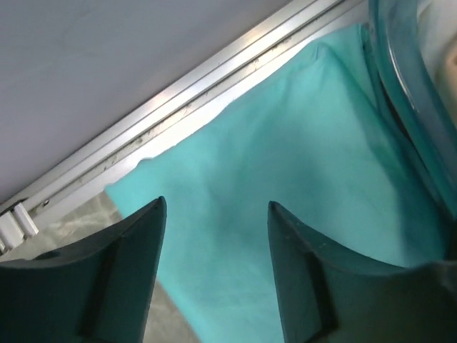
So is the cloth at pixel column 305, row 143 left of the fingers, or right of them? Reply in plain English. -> With respect to the fingers, the cloth at pixel column 305, row 143 is located on the right.
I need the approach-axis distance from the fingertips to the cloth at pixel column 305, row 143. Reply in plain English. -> Depth-wise, along the approach, the cloth at pixel column 305, row 143 lies in front of the fingers by 6.5 cm.
